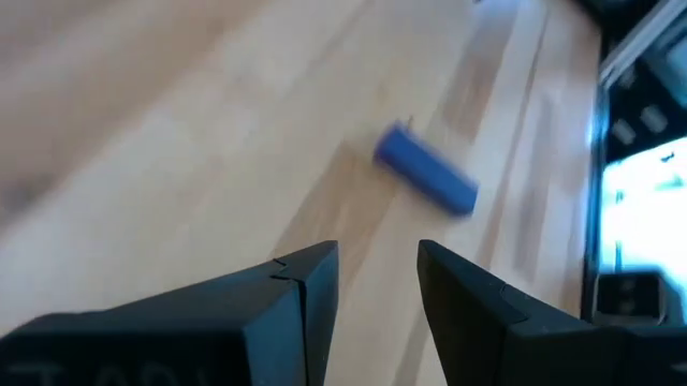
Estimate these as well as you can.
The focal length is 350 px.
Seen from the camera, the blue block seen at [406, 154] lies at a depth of 22 centimeters.
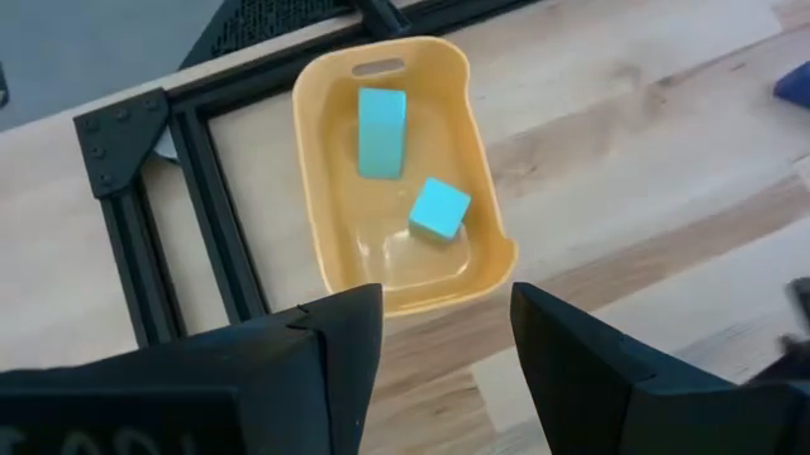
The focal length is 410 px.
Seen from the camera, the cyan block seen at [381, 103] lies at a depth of 26 centimeters.
